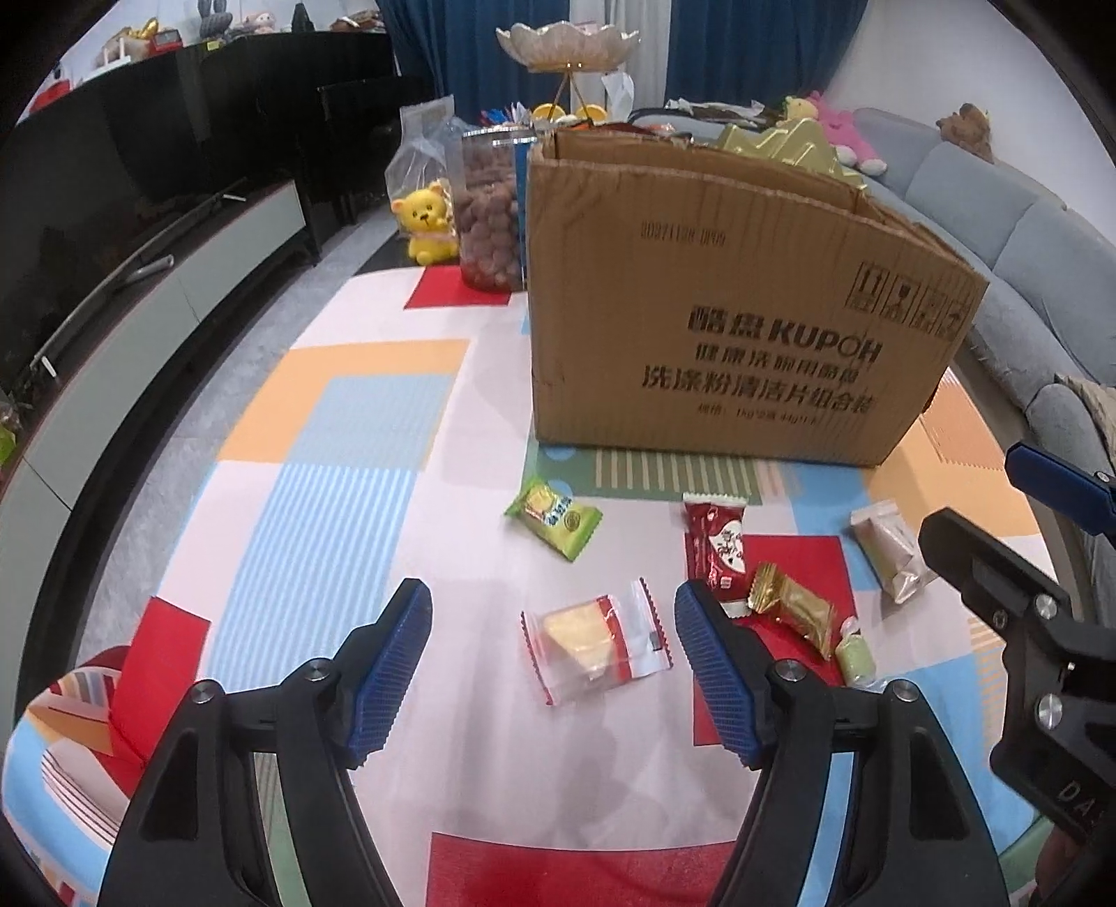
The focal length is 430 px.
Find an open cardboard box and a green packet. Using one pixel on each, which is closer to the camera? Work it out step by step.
Open cardboard box: at (732, 315), depth: about 16.0 cm
Green packet: at (552, 517), depth: about 20.0 cm
Depths: 16.0 < 20.0
Closer: open cardboard box
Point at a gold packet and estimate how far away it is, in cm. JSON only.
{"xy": [792, 608], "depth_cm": 16.5}
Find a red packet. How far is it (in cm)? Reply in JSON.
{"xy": [718, 548], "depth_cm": 18.1}
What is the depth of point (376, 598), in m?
0.188
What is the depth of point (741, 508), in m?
0.203
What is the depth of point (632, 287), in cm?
15.6
